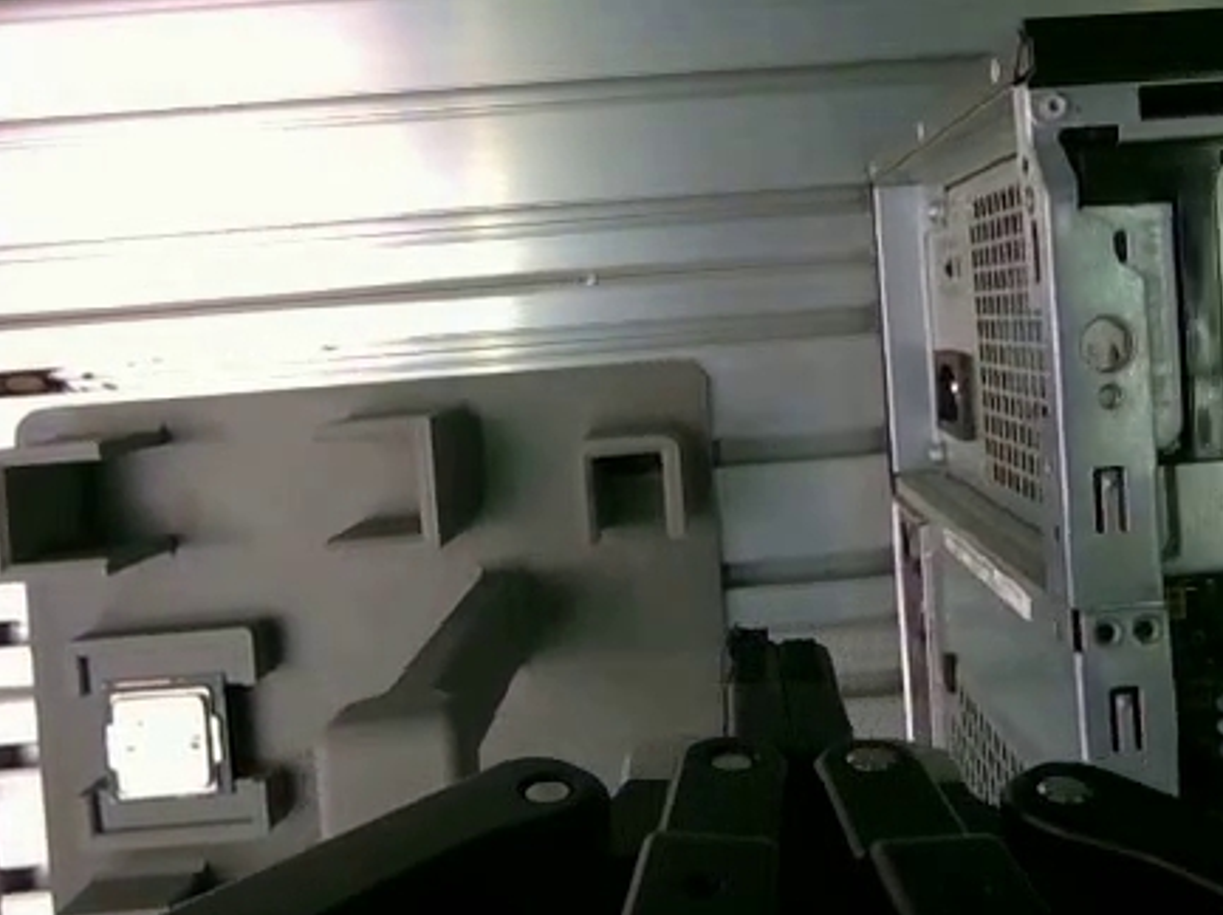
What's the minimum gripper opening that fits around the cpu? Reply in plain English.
For the cpu, the width is 35 millimetres.
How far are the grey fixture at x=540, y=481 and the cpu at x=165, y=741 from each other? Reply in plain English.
The grey fixture and the cpu sit about 138 millimetres from each other.
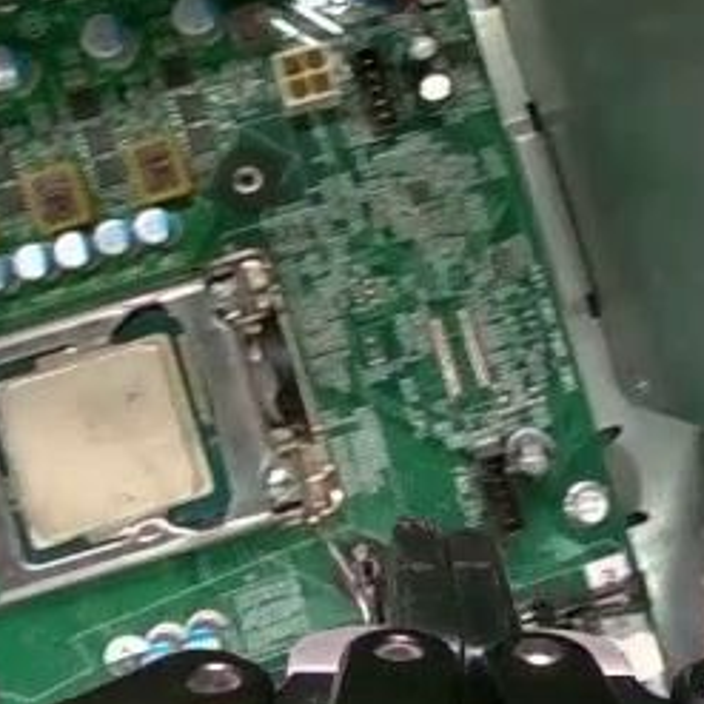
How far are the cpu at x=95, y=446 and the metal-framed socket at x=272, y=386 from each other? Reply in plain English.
The cpu and the metal-framed socket sit about 33 millimetres from each other.
